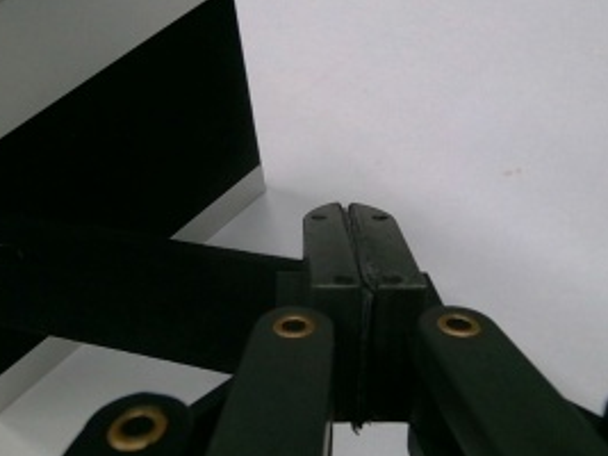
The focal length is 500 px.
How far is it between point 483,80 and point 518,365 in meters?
0.24

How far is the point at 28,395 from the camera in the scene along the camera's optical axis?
0.22m

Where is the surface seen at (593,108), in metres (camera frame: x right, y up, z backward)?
(0.147, 0.061, -0.248)

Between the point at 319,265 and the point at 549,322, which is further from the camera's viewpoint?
the point at 549,322

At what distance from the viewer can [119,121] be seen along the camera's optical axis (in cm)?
14.8

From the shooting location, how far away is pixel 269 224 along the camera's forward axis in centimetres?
24.4

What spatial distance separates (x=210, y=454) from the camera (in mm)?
50

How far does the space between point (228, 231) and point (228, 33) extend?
11.0 centimetres

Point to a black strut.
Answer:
(103, 279)

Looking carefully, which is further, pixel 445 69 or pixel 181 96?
pixel 445 69

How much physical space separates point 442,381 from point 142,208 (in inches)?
5.70

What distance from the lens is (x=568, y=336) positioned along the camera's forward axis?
0.19 m

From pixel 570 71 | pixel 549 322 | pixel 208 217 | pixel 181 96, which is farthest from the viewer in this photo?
pixel 570 71

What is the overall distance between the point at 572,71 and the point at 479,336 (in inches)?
9.82

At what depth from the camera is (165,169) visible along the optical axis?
0.18 m

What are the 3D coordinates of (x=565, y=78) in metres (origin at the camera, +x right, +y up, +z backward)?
(0.140, 0.080, -0.261)

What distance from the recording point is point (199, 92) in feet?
0.54

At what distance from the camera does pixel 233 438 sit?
52 mm
